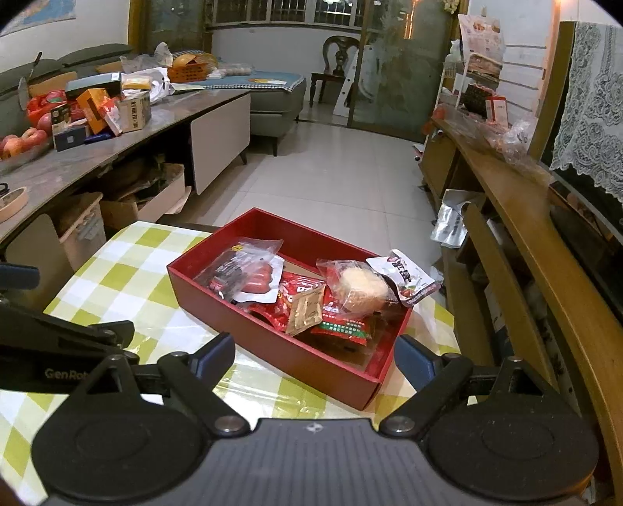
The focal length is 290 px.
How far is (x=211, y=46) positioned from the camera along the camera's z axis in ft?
8.821

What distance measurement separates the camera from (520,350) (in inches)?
14.25

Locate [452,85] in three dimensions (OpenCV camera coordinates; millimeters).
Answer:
(771, -1039, 1239)

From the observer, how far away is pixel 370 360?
1.108ft

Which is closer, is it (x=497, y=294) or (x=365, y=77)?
(x=497, y=294)

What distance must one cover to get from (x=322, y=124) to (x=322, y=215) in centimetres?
149.7

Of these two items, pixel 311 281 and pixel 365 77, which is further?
pixel 365 77

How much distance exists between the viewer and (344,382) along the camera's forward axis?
0.877 feet

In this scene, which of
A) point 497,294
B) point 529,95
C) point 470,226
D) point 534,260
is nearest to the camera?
point 534,260

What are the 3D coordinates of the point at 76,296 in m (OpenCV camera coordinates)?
(-0.382, 0.039, 0.351)

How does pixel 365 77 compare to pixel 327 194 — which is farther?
pixel 365 77

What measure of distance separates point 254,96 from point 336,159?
593mm

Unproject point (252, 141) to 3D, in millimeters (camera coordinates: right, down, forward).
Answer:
(-367, -785, 1607)

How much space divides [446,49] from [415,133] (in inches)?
34.17

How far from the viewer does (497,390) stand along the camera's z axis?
0.065m

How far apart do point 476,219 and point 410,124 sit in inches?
78.57

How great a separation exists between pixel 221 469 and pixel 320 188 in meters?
1.286

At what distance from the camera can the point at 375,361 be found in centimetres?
33.7

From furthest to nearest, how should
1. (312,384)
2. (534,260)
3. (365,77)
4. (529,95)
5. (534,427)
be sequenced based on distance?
(365,77), (529,95), (534,260), (312,384), (534,427)

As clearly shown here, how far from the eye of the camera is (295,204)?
1.138 metres

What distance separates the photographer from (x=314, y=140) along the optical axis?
1809 millimetres

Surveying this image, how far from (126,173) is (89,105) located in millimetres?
240

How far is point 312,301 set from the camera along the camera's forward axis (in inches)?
13.52
